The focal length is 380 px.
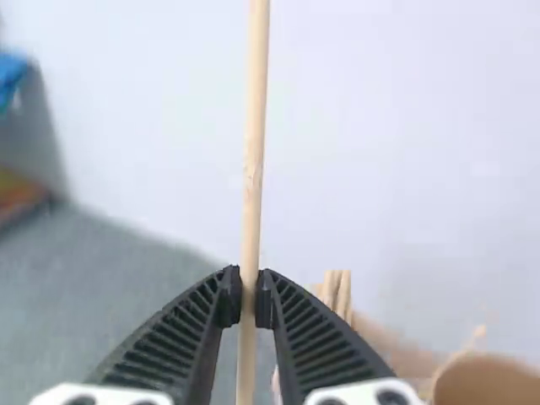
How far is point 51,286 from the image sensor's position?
0.440 m

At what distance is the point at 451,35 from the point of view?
25.4cm

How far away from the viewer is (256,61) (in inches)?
4.45

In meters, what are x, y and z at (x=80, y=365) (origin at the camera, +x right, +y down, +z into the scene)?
(-0.177, 0.159, 0.367)

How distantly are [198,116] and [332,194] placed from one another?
0.159 metres

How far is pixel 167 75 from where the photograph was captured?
38.7 cm

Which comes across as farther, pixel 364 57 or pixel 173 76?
pixel 173 76

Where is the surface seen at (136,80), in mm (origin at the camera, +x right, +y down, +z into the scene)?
(-138, -126, 409)

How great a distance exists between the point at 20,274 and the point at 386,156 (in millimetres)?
432

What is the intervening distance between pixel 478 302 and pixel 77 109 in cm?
49.4

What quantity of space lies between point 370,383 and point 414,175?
0.268 metres

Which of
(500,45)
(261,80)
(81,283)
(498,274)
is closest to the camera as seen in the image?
(261,80)

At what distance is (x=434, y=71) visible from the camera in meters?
0.270

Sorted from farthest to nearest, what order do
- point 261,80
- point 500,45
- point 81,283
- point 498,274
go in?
point 81,283 → point 498,274 → point 500,45 → point 261,80

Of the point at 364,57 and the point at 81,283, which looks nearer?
the point at 364,57

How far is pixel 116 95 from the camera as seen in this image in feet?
1.428

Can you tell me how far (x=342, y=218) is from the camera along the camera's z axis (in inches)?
14.67

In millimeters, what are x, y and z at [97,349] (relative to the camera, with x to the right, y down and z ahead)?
(-166, 149, 381)

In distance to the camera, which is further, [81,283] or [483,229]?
[81,283]

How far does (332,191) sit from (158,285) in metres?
0.232

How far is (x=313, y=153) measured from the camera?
0.349 meters

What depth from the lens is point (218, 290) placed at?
0.111 m

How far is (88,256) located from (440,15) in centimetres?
44.8
